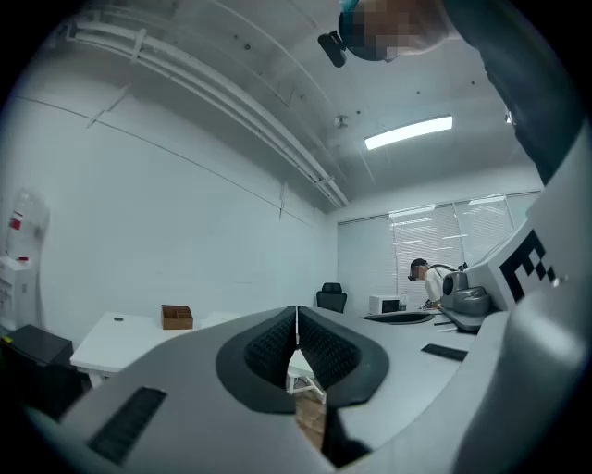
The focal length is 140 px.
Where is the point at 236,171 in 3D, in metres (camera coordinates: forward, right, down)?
(1.507, -0.725, -0.794)

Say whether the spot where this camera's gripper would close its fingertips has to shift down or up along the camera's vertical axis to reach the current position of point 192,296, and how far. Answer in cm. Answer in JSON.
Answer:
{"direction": "down", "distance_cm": 46.5}

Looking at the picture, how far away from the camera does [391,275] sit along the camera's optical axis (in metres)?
1.999

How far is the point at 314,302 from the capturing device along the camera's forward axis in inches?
93.45

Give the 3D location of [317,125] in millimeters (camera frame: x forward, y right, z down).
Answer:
(2066, 369, -1990)

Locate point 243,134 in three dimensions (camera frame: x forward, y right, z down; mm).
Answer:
(1629, -744, -1449)

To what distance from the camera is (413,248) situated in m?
1.890

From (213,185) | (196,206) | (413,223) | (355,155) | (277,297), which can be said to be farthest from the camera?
(355,155)

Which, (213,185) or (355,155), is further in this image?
(355,155)

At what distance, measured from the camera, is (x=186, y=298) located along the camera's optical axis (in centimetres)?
96.3

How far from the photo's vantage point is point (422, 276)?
1173 mm

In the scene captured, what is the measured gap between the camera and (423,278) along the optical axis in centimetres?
116.6

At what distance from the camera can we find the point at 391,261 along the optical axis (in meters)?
2.059

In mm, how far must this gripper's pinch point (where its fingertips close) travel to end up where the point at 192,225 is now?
1382

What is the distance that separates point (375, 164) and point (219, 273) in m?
3.438

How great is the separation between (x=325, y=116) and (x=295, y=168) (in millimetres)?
1077

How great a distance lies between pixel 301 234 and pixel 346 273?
112.4 centimetres

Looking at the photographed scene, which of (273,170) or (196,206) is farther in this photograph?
(273,170)

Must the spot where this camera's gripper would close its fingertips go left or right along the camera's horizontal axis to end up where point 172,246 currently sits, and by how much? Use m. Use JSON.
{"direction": "left", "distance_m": 1.049}

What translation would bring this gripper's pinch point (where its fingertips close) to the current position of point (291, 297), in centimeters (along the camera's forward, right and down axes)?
(184.3, -8.2, 82.5)

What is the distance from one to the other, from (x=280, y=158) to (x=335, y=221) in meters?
1.639

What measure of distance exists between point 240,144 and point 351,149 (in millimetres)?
2118

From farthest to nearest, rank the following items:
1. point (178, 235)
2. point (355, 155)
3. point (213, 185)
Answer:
1. point (355, 155)
2. point (213, 185)
3. point (178, 235)

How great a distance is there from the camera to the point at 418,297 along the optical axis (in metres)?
1.631

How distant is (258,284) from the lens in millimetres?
1564

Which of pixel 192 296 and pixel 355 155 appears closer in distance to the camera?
pixel 192 296

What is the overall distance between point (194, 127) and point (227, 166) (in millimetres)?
607
